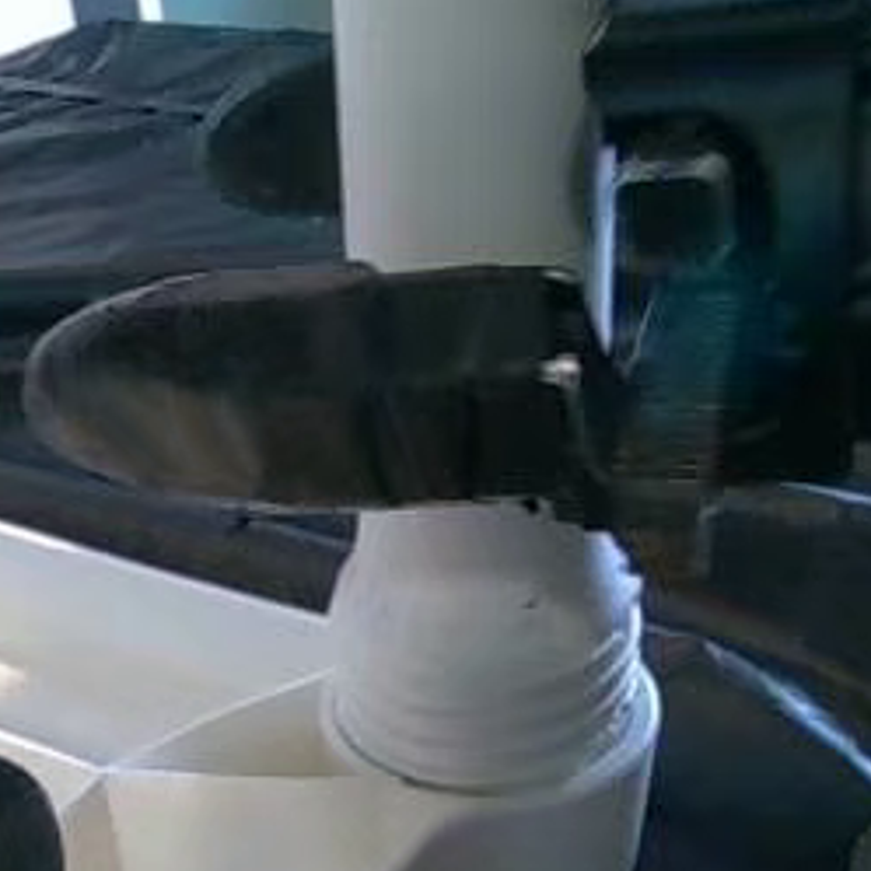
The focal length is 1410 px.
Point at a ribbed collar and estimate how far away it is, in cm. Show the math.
Location: (491, 694)
Edge pixels: (331, 658), (638, 644)
Size in pixels = √((638 - 331)² + (658 - 644)²) = 307 px
True size ≈ 4.7 cm
Distance from the camera = focal length × true size / size in pixels = 1410 × 4.7 / 307 = 21.6 cm
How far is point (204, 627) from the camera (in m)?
0.26
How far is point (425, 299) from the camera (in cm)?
15.7
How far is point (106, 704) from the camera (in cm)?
27.3
